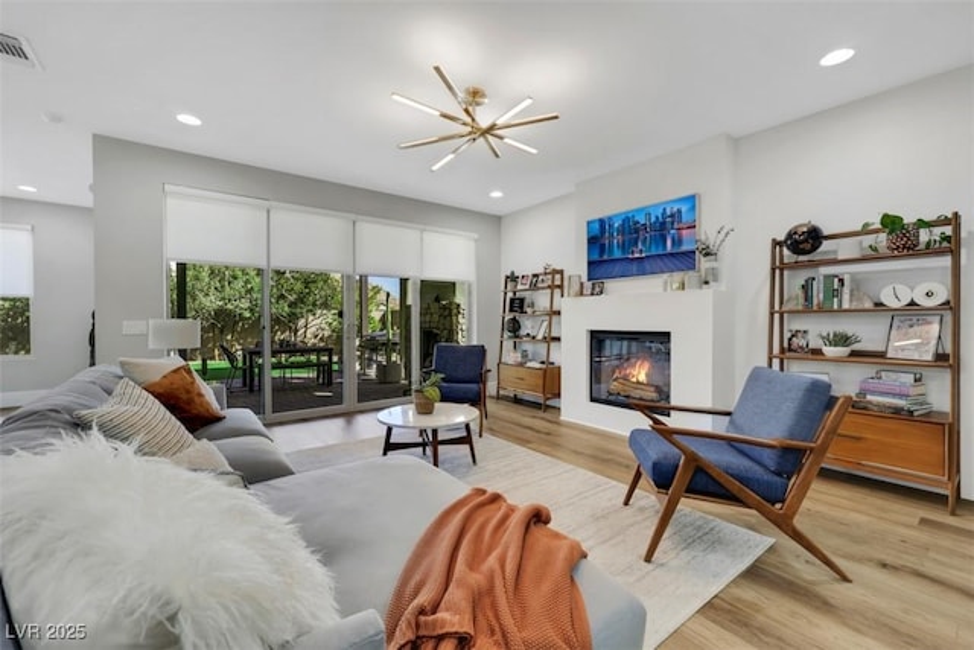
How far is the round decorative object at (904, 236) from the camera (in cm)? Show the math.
Opposite edges: (885, 238), (919, 238)
True size ≈ 21.9 cm
Apparent size = 919 - 885 = 34 px
Focal length ≈ 410 px
Distance = focal length · true size / apparent size = 410 · 21.9 / 34 = 264.1 cm
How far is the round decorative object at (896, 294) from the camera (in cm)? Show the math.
Opposite edges: (879, 295), (912, 295)
True size ≈ 22.7 cm
Apparent size = 912 - 879 = 33 px
Distance = focal length · true size / apparent size = 410 · 22.7 / 33 = 282.0 cm
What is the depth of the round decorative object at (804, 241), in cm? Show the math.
Opposite edges: (783, 239), (824, 239)
True size ≈ 32.2 cm
Apparent size = 824 - 783 = 41 px
Distance = focal length · true size / apparent size = 410 · 32.2 / 41 = 322.0 cm
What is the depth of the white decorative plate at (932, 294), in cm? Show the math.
Opposite edges: (912, 295), (949, 295)
True size ≈ 24.0 cm
Apparent size = 949 - 912 = 37 px
Distance = focal length · true size / apparent size = 410 · 24.0 / 37 = 265.9 cm
